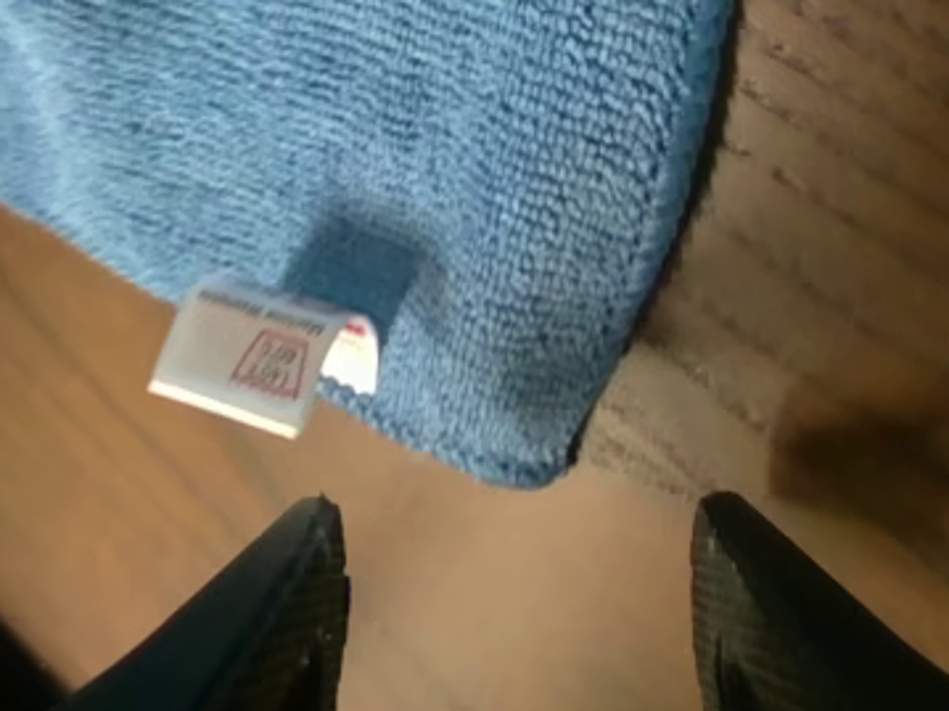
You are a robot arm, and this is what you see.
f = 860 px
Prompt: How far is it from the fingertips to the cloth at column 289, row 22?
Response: 0.071 m

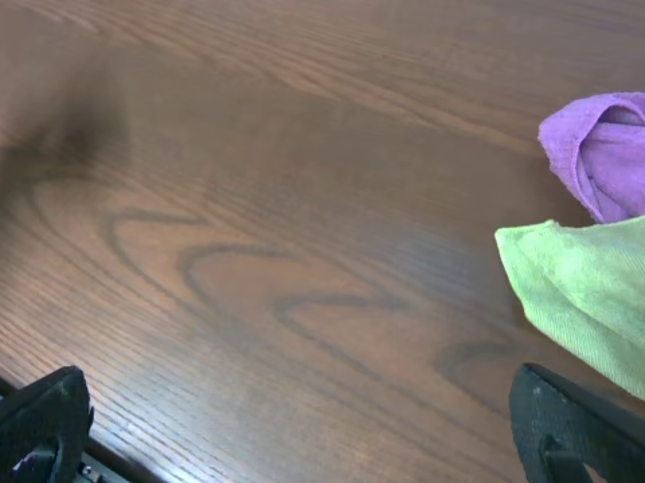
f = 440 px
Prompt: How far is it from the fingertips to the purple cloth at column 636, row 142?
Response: 0.387 m

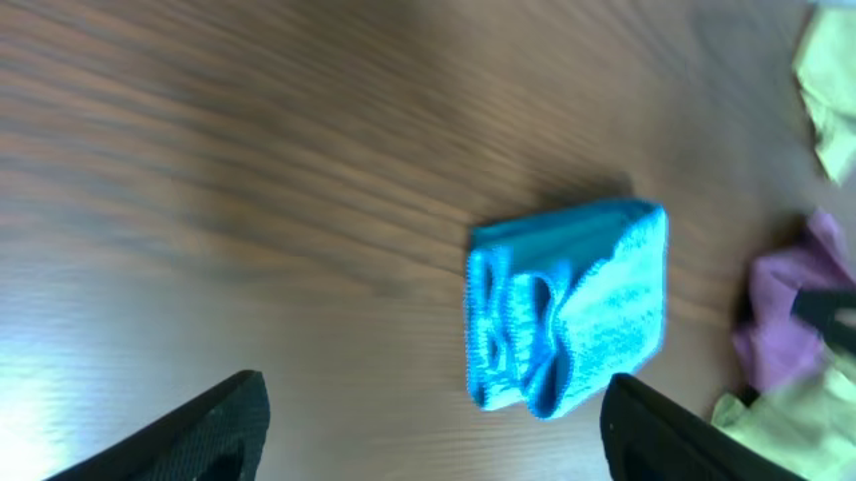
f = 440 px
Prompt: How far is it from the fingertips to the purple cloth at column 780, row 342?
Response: 0.430 m

